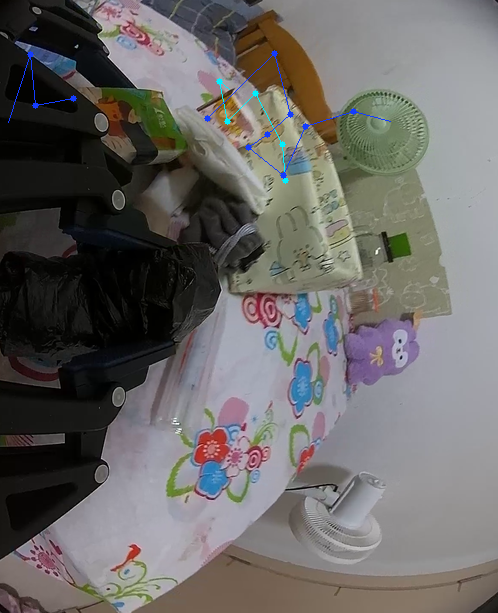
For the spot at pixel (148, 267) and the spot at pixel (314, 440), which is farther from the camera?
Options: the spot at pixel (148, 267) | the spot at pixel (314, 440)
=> the spot at pixel (314, 440)
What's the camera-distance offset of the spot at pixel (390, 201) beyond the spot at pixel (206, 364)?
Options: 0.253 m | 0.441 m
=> 0.441 m
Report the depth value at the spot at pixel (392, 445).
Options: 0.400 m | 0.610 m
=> 0.610 m
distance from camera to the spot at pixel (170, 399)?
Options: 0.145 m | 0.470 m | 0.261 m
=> 0.145 m
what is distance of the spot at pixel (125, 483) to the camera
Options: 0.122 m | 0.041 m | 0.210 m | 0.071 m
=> 0.122 m
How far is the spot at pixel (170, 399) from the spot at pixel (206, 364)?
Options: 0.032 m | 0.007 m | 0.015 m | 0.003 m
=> 0.032 m
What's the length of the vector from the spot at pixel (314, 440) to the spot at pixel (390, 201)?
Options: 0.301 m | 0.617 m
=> 0.617 m
